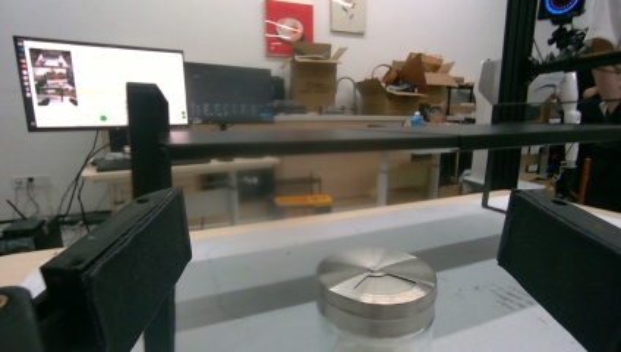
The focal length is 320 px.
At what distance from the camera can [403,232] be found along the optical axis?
1.362ft

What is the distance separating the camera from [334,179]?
2.971m

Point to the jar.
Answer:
[375, 288]

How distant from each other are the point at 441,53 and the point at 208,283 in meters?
4.206

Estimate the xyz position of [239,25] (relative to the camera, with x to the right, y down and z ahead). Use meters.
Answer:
(-0.674, -1.414, 2.967)

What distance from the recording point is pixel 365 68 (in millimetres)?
3504

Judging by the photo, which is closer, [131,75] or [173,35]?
[131,75]

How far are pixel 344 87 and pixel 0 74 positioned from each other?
290.5cm

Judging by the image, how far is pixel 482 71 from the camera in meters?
2.678

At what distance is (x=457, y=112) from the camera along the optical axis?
368.9 cm

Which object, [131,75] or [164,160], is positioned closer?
[164,160]

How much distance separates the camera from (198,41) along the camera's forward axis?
285.3 centimetres

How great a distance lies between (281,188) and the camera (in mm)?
2727

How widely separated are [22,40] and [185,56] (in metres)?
1.767

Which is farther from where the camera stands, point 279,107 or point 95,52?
point 279,107

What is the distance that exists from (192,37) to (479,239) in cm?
305.0

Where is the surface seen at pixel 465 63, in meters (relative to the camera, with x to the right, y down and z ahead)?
(1.915, -1.412, 3.954)

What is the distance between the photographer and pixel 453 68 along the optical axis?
3897 mm
